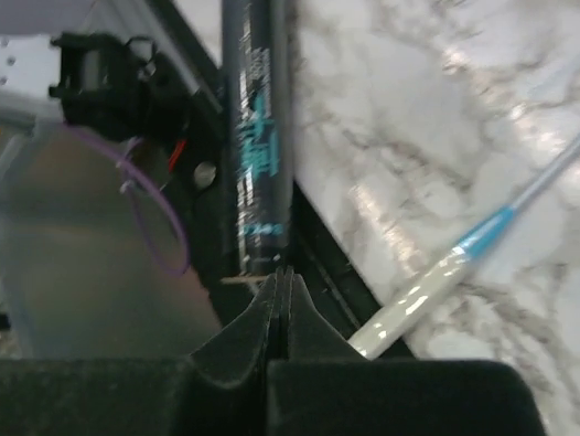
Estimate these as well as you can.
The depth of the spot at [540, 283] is 30 centimeters.
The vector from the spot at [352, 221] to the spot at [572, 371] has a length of 20 centimeters.
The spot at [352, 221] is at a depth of 38 centimeters.
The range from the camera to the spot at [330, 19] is 42 centimeters.
